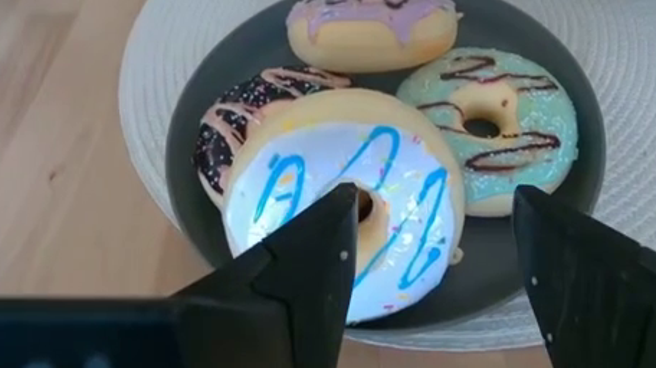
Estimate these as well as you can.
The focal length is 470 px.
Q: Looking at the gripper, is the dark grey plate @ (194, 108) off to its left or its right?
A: My answer: left.
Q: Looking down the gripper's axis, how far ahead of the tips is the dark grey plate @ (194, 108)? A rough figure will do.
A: 12cm in the pointing direction.
